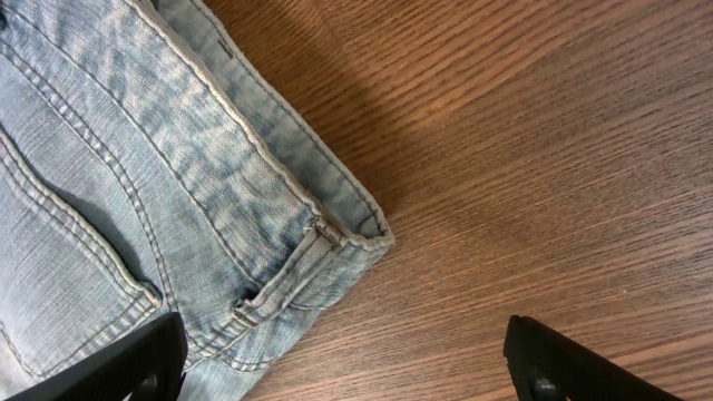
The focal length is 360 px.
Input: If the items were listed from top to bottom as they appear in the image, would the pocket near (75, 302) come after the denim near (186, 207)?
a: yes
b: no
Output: a
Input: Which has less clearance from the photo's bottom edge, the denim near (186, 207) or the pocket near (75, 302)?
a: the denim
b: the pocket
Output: b
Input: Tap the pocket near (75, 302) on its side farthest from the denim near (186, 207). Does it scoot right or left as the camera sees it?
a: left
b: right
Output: b
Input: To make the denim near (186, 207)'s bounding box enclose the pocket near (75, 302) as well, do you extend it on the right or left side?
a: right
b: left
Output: b
